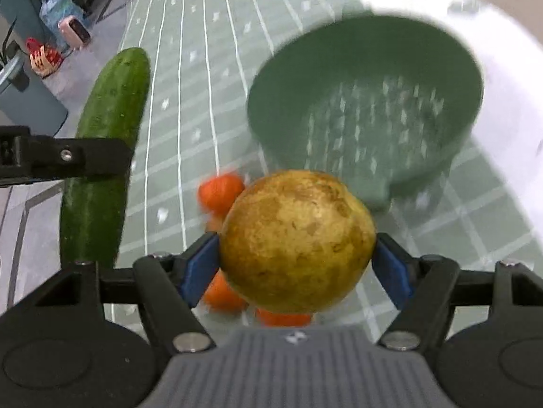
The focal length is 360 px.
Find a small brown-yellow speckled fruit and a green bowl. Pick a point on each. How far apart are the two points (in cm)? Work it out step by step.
Small brown-yellow speckled fruit: pixel (298, 238), depth ≈ 11.2 cm
Green bowl: pixel (374, 101), depth ≈ 36.1 cm
Gap in the image plane ≈ 11.4 cm
Depth gap = 36.1 - 11.2 = 24.9 cm
Straight-line distance = √(gap in the image plane² + depth gap²) = √(11.4² + 24.9²) = 27.4 cm
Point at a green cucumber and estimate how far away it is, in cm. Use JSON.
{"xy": [93, 208], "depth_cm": 15.4}
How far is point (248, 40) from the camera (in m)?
0.51
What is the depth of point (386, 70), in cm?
35.1
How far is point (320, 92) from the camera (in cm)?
36.4
